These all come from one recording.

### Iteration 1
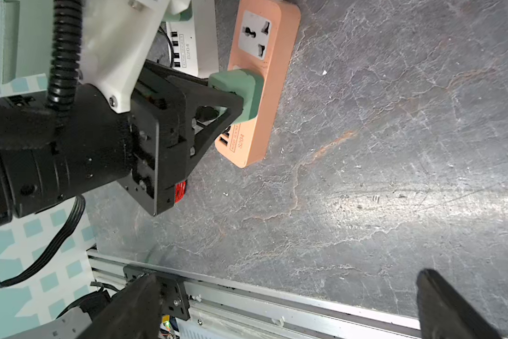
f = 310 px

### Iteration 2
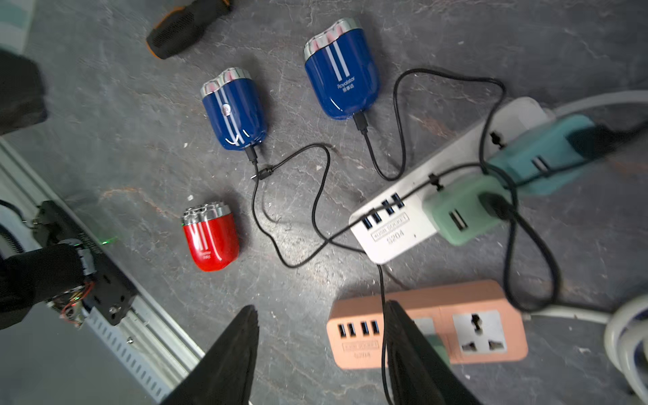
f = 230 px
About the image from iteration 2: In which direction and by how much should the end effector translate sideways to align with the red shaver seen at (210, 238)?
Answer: 116 mm to the left
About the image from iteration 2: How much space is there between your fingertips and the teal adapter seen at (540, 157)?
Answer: 142 mm
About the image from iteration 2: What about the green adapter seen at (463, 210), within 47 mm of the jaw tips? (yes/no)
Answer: no
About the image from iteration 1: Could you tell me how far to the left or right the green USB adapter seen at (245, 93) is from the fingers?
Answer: 38 mm to the left
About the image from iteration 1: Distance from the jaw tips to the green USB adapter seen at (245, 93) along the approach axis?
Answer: 202 mm
